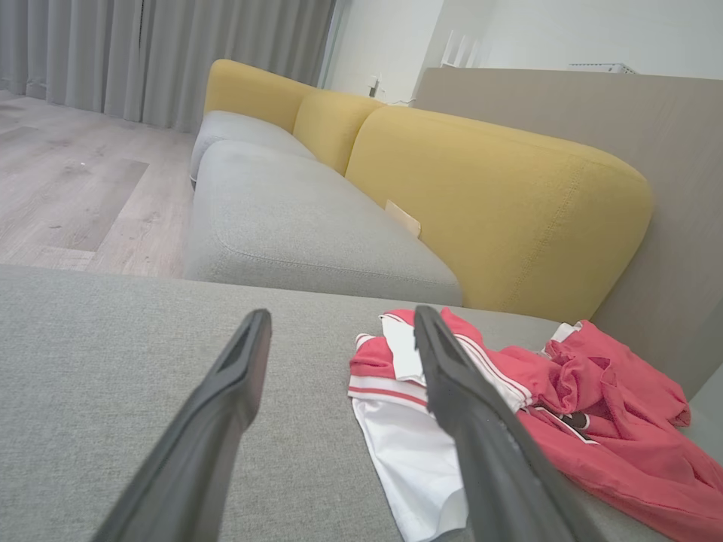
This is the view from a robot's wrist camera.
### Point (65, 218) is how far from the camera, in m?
1.193 m

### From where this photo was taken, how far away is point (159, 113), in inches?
125.0 in

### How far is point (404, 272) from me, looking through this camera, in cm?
75.7 cm

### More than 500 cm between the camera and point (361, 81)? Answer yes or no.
No

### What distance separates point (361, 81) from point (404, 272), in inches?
87.0 in

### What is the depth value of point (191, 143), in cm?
294.2 cm

